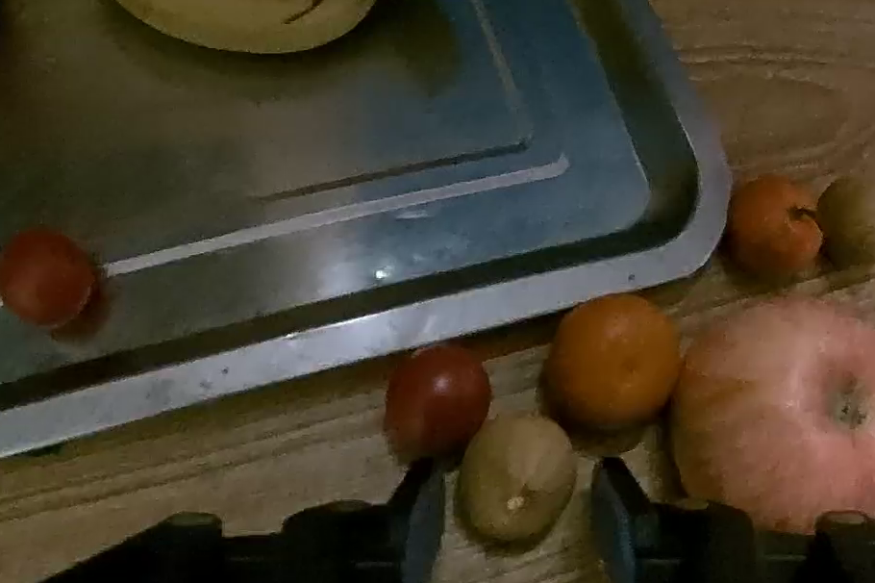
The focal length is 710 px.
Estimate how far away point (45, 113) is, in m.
0.173
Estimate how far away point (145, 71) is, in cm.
18.5
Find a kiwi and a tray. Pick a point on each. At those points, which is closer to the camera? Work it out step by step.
Kiwi: at (516, 479), depth ≈ 15.2 cm
Tray: at (608, 41), depth ≈ 22.2 cm
Compare the depths: 15.2 < 22.2
Answer: kiwi
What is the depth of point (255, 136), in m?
0.188
